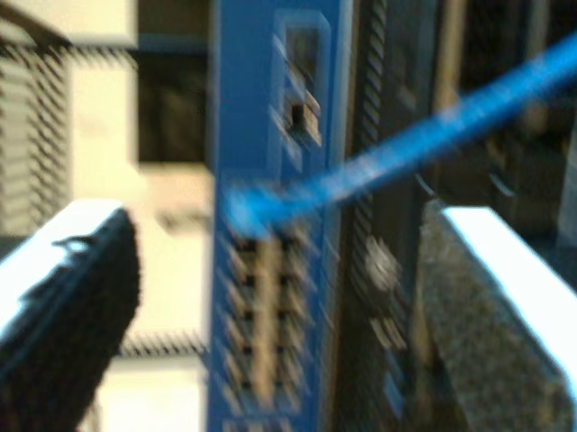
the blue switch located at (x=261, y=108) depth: 19.1cm
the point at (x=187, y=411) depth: 211.2cm
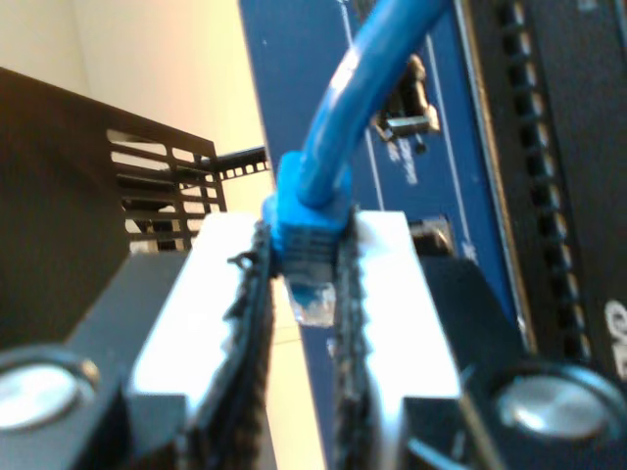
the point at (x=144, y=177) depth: 43.5cm
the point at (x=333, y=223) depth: 9.3cm
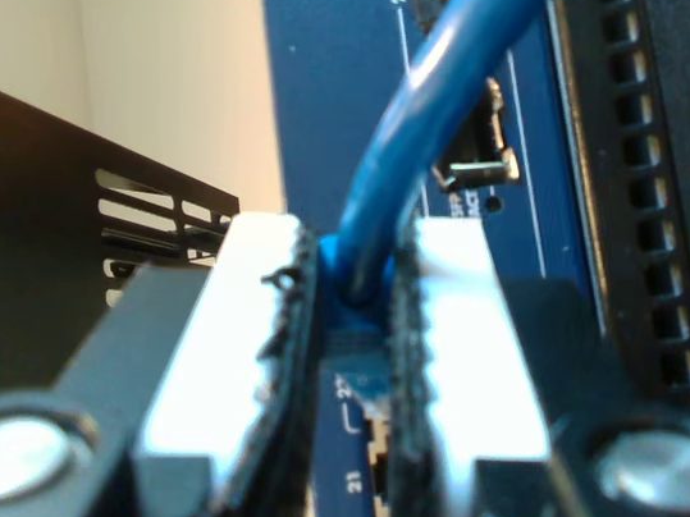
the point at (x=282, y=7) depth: 12.4cm
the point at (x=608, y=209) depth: 10.1cm
